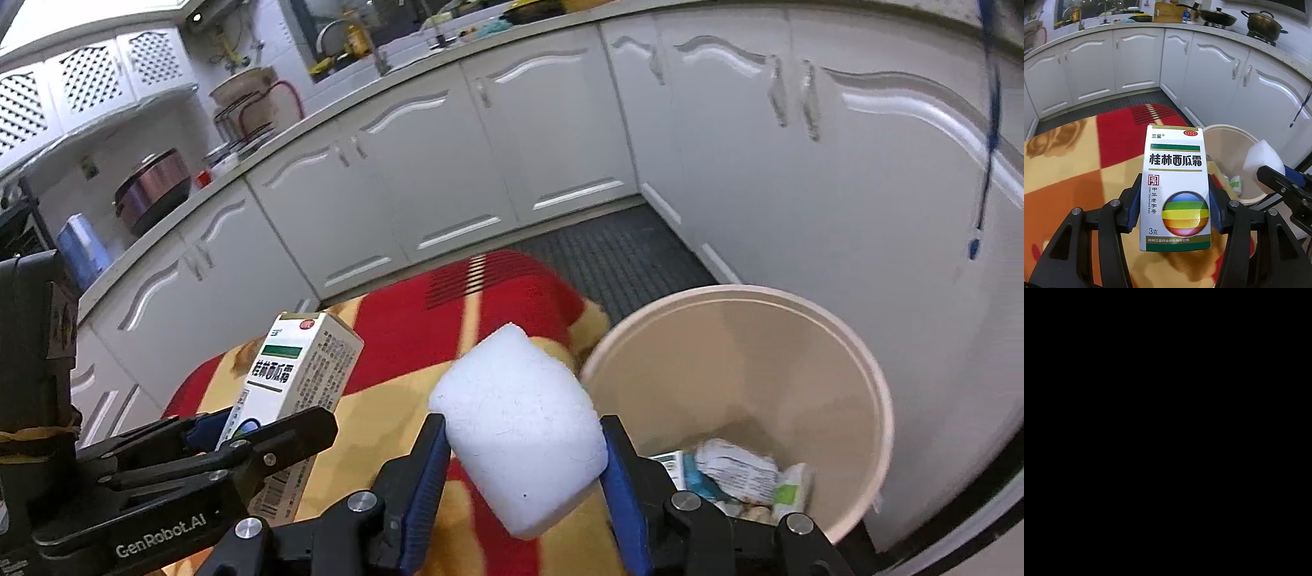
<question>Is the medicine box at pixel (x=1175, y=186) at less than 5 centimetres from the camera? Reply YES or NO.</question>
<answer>NO</answer>
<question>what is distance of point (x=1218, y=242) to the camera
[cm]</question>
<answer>Approximately 14.3 centimetres</answer>
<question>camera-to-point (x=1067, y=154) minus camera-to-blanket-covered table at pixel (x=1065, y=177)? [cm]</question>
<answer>Approximately 3.1 centimetres</answer>
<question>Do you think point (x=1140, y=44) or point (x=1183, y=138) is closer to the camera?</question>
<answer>Point (x=1183, y=138)</answer>
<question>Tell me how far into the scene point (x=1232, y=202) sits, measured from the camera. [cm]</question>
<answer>Approximately 7.4 centimetres</answer>
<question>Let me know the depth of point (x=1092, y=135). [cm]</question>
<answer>Approximately 25.1 centimetres</answer>
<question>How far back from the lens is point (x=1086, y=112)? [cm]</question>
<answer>Approximately 110.6 centimetres</answer>
